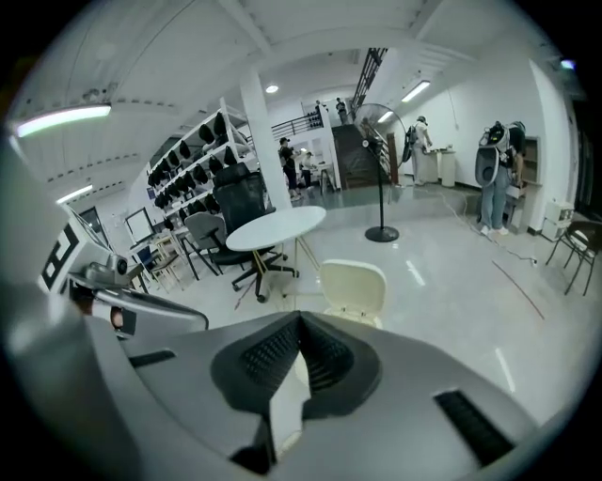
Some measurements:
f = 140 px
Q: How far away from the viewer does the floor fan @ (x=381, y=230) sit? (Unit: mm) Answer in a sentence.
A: Along the camera's viewing axis, the floor fan @ (x=381, y=230) is 1657 mm out.
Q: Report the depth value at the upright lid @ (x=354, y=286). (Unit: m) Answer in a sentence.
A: Measured from the camera, the upright lid @ (x=354, y=286) is 0.381 m away.
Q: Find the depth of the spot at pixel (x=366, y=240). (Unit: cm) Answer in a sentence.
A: From the viewpoint of this photo, the spot at pixel (x=366, y=240) is 162.5 cm away.
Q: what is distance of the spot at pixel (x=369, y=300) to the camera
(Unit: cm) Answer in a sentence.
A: The spot at pixel (x=369, y=300) has a depth from the camera of 38.1 cm.
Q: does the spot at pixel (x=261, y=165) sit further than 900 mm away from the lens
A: yes
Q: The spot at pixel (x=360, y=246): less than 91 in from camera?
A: yes
